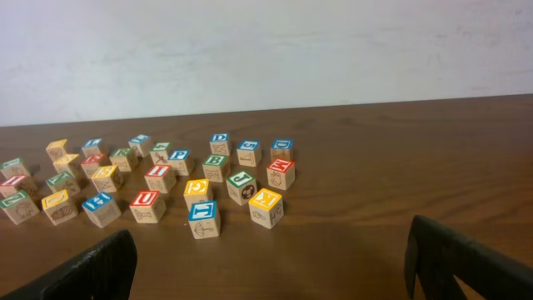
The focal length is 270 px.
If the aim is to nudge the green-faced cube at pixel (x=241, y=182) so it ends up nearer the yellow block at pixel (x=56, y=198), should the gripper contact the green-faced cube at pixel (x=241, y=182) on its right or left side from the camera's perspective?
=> right
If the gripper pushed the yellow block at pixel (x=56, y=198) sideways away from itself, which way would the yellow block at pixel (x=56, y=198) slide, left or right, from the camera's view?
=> left
